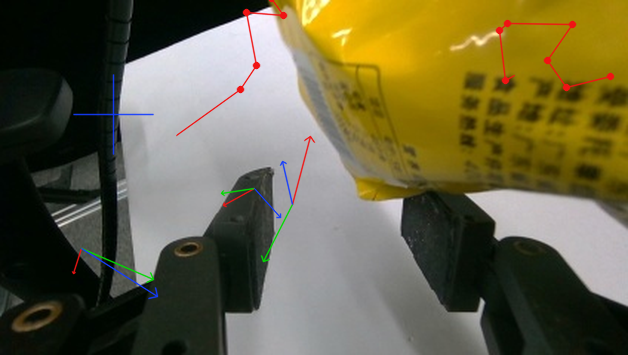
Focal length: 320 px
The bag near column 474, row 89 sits 4.2 cm from the camera.
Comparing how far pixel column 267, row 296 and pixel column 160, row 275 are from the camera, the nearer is pixel column 160, row 275.
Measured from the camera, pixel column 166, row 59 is 32.7 cm away.
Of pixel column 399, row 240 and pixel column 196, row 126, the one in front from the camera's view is pixel column 399, row 240.
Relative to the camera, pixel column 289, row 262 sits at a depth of 17.1 cm.
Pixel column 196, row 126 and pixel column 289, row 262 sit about 14.5 cm from each other.
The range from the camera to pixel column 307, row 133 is 22.7 cm.
